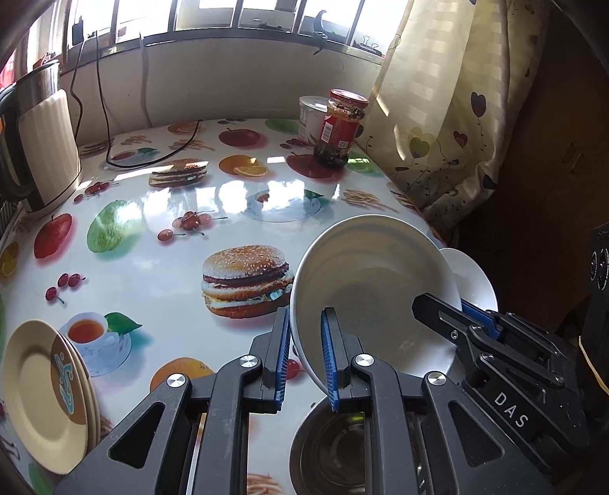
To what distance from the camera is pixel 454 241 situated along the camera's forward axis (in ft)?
2.25

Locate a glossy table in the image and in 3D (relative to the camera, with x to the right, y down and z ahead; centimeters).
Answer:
[158,274], at (-15.0, 2.7, 21.0)

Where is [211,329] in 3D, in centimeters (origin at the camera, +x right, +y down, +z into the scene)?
(-8.3, 7.3, 19.1)

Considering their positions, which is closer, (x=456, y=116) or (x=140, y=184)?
(x=140, y=184)

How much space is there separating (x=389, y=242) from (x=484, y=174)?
0.55 m

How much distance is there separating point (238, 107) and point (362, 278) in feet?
1.71

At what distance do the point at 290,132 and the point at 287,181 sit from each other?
201 millimetres

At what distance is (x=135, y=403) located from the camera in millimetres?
127

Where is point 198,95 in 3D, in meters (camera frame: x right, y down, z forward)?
(-0.239, -0.347, 0.418)

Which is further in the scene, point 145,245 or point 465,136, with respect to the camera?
point 465,136

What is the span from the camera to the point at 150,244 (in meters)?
0.23

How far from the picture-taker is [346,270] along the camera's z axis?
0.15m

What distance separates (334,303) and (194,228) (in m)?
0.19

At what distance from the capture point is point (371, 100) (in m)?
0.48

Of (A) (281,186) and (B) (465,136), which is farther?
(B) (465,136)

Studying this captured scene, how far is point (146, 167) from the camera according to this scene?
31.0cm

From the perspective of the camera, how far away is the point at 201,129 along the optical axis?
0.42 m

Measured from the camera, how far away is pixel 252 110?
1.628ft
